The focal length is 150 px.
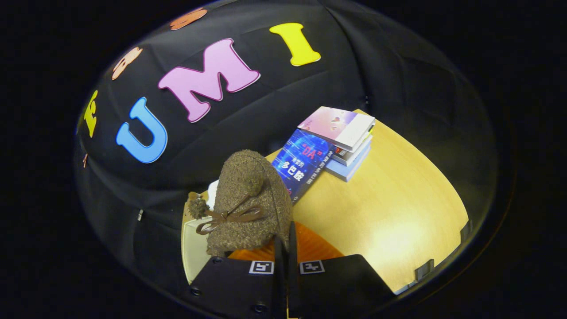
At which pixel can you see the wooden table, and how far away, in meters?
[398,212], 0.271 meters

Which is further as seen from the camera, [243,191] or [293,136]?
[293,136]

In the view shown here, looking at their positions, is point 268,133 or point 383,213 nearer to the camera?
point 383,213

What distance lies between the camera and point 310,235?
0.11 meters

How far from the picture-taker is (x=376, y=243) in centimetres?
25.0

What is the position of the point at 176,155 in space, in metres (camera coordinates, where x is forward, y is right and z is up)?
(0.574, -0.556, 0.056)

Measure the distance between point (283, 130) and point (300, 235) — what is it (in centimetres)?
64.5

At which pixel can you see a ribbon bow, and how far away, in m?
[224,217], 0.110 m

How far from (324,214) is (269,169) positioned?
0.998ft

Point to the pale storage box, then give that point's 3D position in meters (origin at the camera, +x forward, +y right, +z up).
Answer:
(193, 248), at (0.308, -0.296, -0.300)

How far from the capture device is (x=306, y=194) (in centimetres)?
45.3

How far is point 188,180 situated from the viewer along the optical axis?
0.69m

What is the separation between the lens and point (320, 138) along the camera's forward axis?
42.7cm

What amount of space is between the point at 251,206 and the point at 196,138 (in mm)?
618

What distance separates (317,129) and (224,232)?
1.516ft

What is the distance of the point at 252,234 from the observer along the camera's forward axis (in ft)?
0.33

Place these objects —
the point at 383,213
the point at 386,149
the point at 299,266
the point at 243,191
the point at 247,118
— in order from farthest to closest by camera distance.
the point at 247,118 > the point at 386,149 > the point at 383,213 > the point at 243,191 > the point at 299,266

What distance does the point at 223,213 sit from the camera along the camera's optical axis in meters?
0.11

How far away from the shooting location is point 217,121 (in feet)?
1.82

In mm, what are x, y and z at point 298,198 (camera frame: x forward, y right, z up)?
(431, 32, -116)
